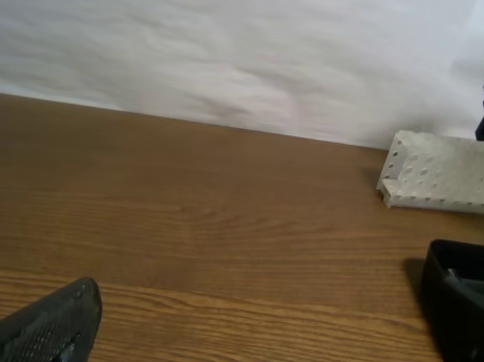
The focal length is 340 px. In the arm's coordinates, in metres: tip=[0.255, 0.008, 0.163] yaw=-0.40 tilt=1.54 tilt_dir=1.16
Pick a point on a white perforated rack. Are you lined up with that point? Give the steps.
White perforated rack: pixel (449, 173)
Spot straight below the gripper: below the image
Error right in the image ≈ 0.248 m
Error up in the image ≈ 0.350 m
Image right, in the arm's axes = (cos(yaw), sin(yaw)) = (cos(-0.40), sin(-0.40)) = (0.921, -0.389)
Image up, in the arm's axes = (-sin(yaw), cos(yaw)) = (0.389, 0.921)
Move = error right × image right + error up × image up = 0.248 × (0.921, -0.389) + 0.350 × (0.389, 0.921) = (0.365, 0.226) m
Target = tip + move = (0.255, 0.008) + (0.365, 0.226) = (0.620, 0.234) m
Distance to move = √(0.365² + 0.226²) = 0.429 m
Lined up (within 0.02 m)? 0.429 ≥ 0.02, so no
